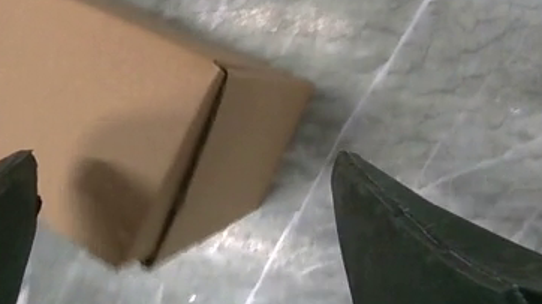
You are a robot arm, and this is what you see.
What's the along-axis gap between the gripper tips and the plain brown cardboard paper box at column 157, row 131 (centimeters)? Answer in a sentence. Along where the gripper points, the separation between its tips and the plain brown cardboard paper box at column 157, row 131 is 0.9 centimeters.
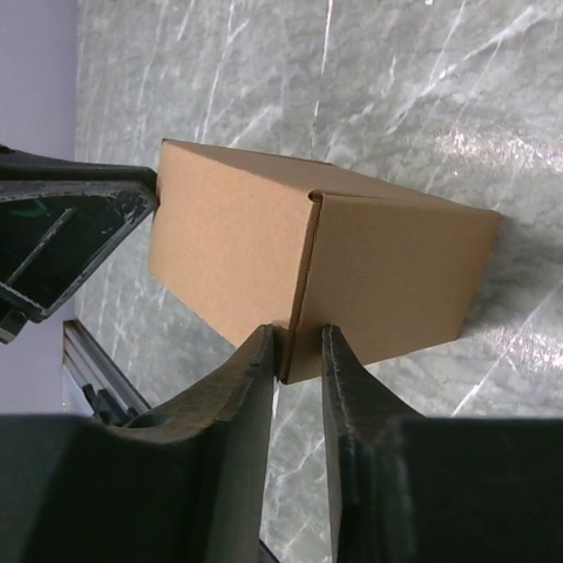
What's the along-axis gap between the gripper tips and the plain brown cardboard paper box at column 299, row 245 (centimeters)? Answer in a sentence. Along where the gripper points, the separation between its tips and the plain brown cardboard paper box at column 299, row 245 is 1.0 centimeters.
